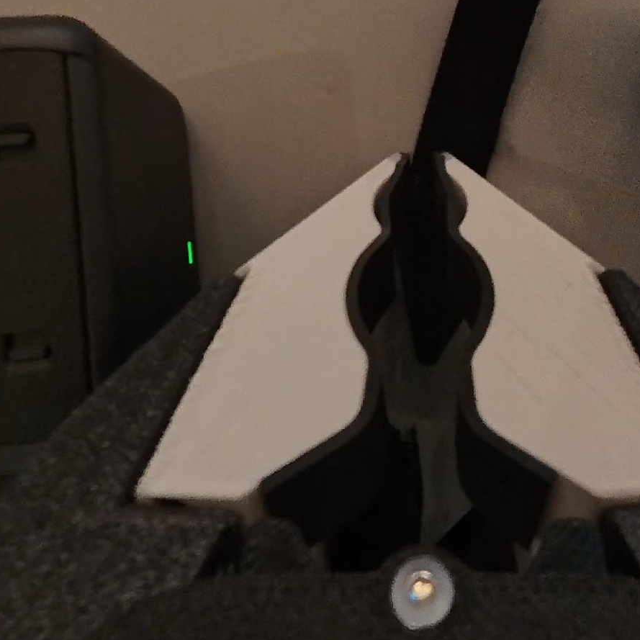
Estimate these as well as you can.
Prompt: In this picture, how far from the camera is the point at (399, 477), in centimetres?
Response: About 16.2 cm

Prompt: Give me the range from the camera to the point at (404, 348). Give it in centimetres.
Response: About 15.7 cm

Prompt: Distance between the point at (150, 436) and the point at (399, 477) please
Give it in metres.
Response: About 0.098 m

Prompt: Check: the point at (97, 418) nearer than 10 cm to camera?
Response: Yes

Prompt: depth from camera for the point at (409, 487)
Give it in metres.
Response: About 0.163 m

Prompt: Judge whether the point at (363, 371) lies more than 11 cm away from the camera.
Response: No

